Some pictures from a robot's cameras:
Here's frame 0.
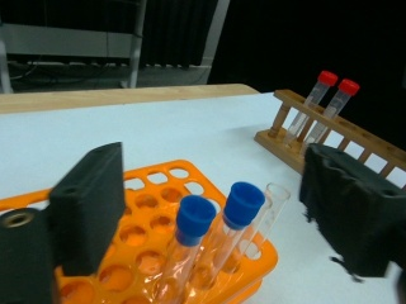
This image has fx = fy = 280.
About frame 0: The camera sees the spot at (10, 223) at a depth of 0.06 m.
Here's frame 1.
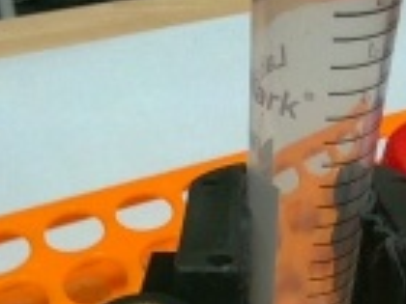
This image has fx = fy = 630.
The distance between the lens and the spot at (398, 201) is 0.08 m.
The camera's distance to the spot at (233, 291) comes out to 0.07 m.
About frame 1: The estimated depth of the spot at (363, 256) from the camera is 0.08 m.
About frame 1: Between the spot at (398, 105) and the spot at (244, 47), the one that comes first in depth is the spot at (398, 105).
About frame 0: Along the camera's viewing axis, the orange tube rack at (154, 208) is 0.20 m out.
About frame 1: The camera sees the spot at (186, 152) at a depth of 0.31 m.
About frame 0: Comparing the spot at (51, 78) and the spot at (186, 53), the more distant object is the spot at (186, 53).
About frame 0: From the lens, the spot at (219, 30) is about 2.62 m away.
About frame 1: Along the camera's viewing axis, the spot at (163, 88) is 0.36 m out.
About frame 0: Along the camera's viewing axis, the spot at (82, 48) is 1.57 m out.
